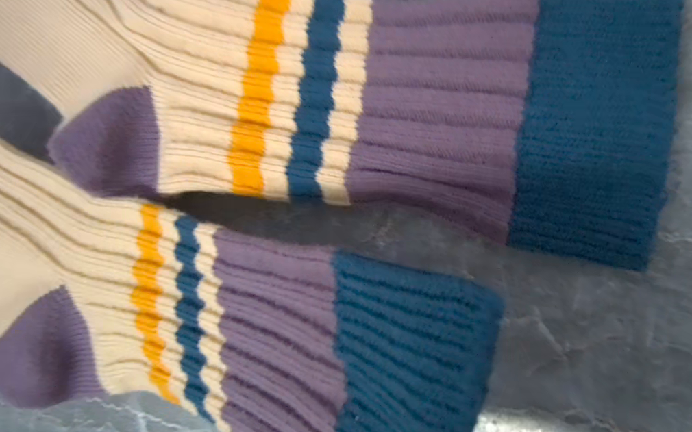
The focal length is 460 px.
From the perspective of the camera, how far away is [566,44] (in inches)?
4.99

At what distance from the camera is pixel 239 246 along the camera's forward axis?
0.534 ft

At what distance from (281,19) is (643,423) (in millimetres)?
168

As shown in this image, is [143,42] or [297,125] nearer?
[297,125]

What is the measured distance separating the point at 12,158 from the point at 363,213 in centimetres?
15.6

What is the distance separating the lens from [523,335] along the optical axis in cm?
13.6

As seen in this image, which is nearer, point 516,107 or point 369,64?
point 516,107

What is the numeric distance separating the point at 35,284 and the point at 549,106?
211 mm

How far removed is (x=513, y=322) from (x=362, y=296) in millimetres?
53

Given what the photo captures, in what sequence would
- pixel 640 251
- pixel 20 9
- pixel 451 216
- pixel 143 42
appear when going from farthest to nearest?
1. pixel 20 9
2. pixel 143 42
3. pixel 451 216
4. pixel 640 251

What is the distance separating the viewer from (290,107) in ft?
0.539

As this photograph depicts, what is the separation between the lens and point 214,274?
17.0cm

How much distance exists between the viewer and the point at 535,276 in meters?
0.134

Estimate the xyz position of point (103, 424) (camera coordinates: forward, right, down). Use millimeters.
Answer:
(212, -96, 80)

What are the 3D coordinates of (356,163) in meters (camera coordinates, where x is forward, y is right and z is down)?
(0.152, 0.005, -0.016)

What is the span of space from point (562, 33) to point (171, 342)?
0.165m

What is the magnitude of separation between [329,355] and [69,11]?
17.1cm

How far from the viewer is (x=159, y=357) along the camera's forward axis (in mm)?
186

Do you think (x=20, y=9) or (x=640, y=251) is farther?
(x=20, y=9)

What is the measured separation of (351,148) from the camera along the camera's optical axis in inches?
6.01

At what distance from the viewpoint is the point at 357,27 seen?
157 mm

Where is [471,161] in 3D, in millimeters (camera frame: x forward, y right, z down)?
(137, 39, -16)

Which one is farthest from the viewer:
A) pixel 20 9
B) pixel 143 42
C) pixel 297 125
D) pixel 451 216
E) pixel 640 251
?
pixel 20 9
